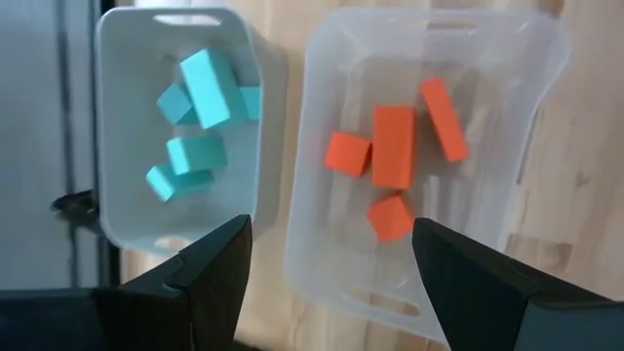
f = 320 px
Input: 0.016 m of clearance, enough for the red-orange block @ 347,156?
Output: no
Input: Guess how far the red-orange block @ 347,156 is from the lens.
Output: about 0.248 m
